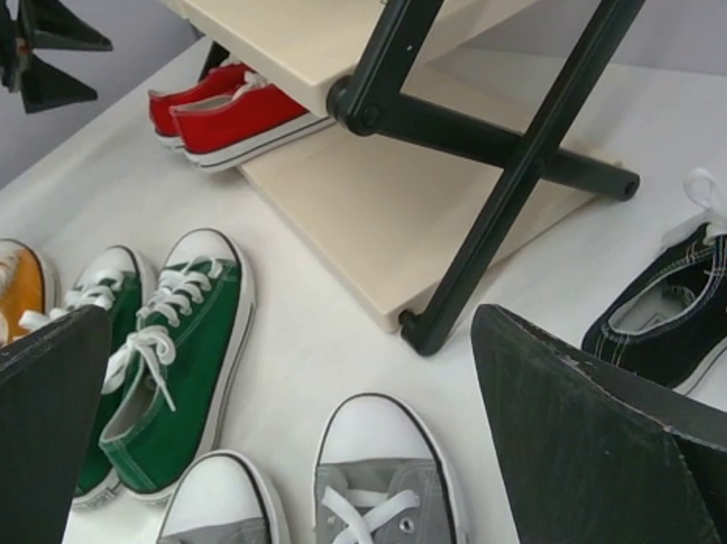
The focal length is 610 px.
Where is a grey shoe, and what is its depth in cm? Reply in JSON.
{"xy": [389, 501], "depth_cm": 33.0}
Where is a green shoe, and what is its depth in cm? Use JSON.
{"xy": [173, 365], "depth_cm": 44.5}
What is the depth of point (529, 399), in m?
0.115
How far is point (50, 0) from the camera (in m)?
0.606
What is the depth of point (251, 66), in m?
0.395
